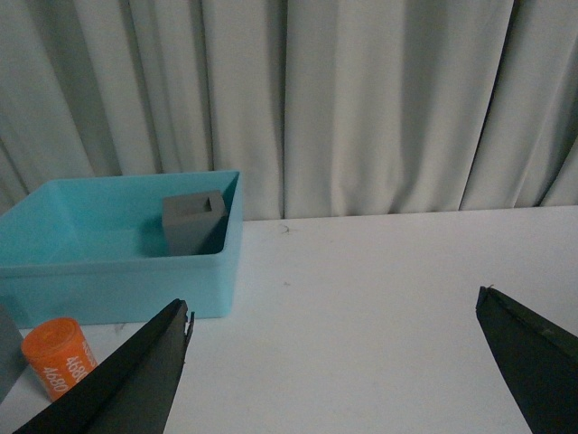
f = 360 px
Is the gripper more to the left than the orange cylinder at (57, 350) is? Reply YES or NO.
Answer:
NO
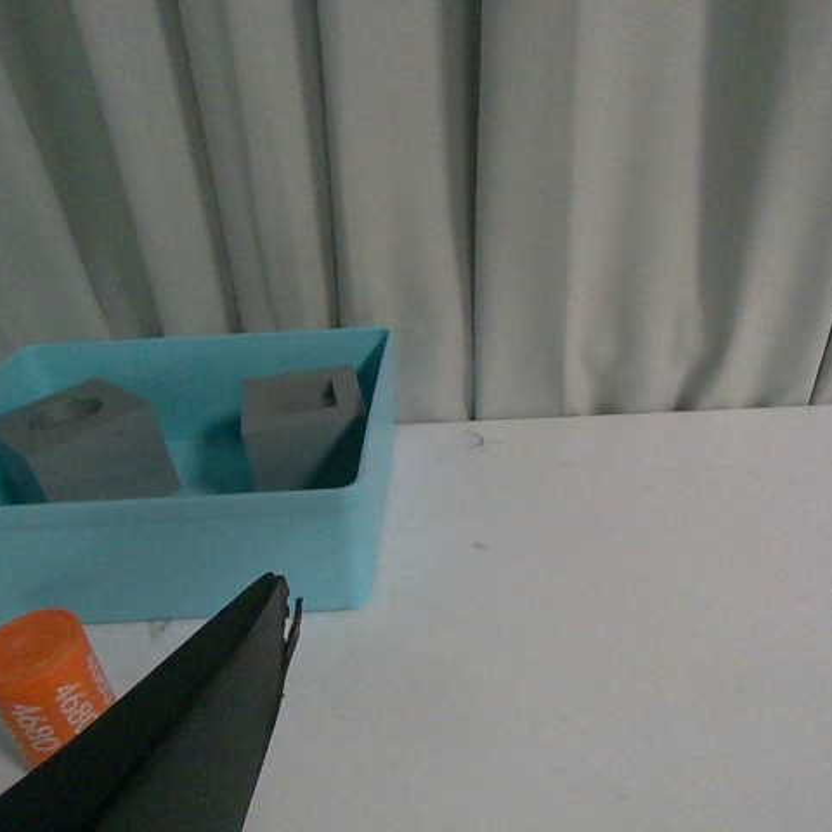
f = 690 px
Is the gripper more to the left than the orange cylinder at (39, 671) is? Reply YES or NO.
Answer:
NO
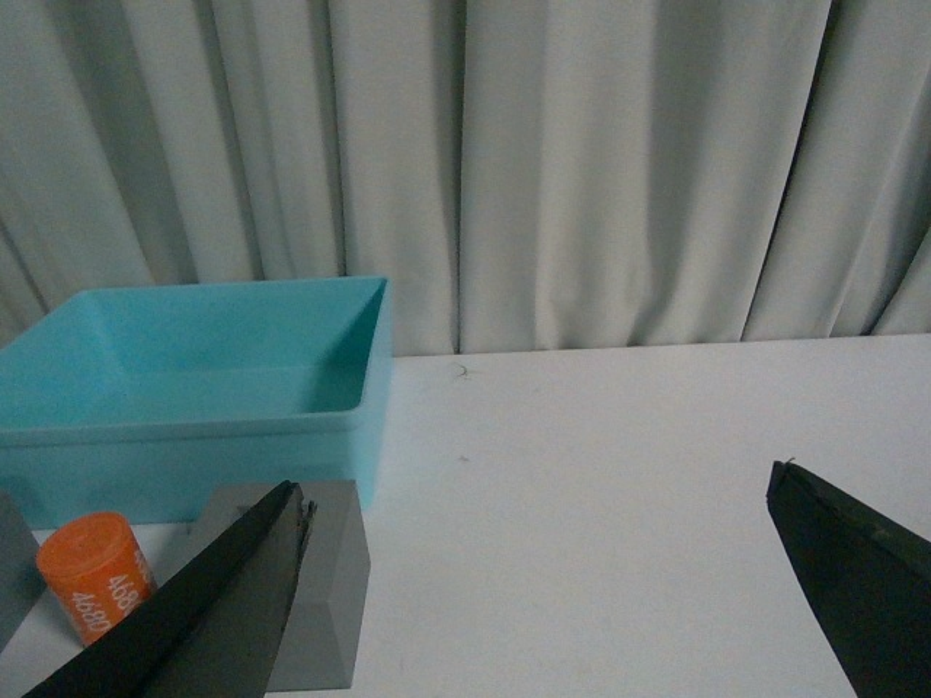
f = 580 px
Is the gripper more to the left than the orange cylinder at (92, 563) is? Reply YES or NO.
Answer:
NO
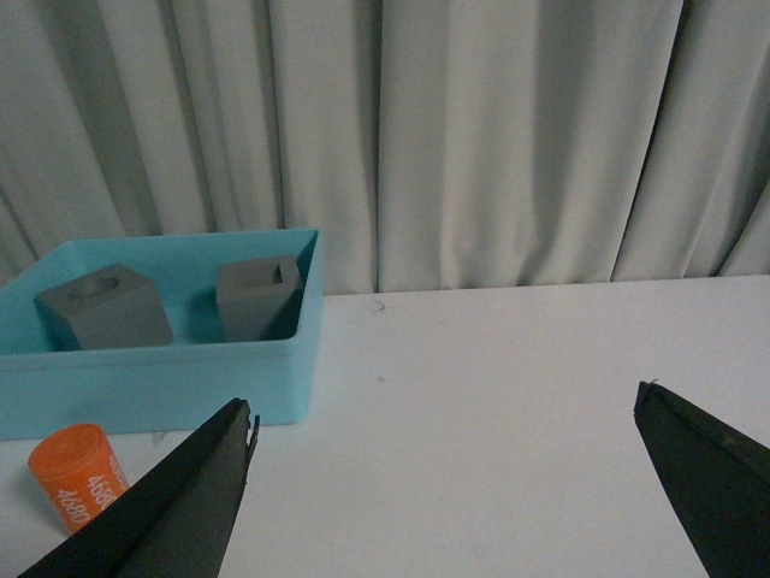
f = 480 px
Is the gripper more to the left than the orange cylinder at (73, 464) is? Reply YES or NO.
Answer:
NO
